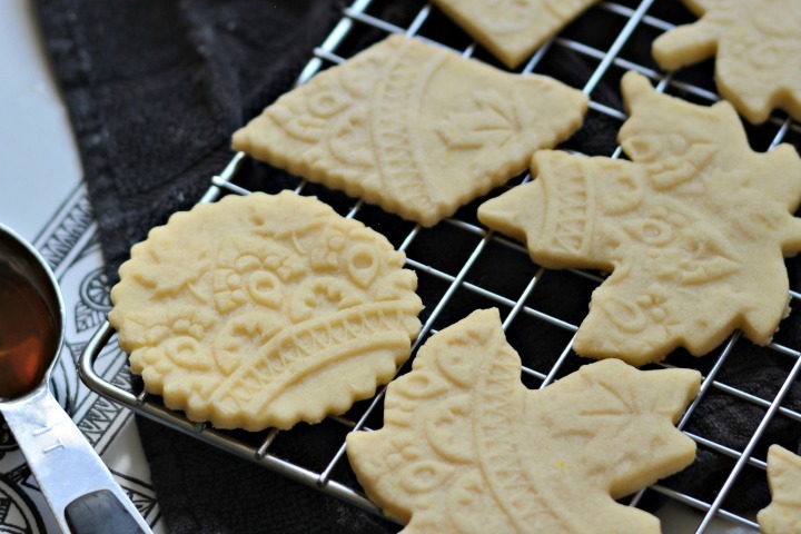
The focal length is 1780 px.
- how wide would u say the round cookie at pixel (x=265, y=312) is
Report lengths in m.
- Best guess: 0.069 m.
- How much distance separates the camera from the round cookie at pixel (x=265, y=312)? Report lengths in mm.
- It's roughly 396 mm from the lens.
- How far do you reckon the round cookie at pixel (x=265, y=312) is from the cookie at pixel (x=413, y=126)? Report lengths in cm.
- Around 6.1 cm.
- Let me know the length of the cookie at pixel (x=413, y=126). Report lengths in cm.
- 8.4 cm.
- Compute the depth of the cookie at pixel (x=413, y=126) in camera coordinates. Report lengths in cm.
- 42.4 cm from the camera.
